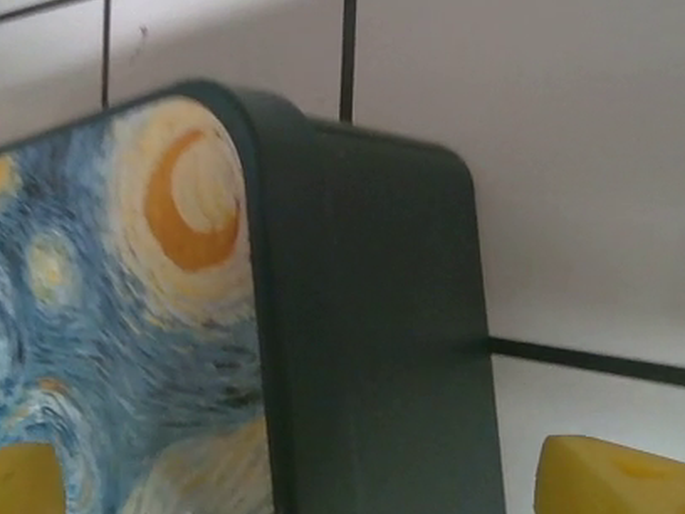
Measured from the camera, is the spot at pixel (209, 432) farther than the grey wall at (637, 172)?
no
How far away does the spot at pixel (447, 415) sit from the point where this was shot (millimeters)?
The depth is 126 millimeters.
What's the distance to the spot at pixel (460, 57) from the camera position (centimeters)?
Maybe 14.9 centimeters.
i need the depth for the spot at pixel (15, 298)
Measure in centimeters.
Around 11.9 centimeters.
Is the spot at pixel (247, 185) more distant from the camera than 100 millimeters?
no
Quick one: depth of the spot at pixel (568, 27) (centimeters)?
Roughly 13.6 centimeters from the viewpoint.
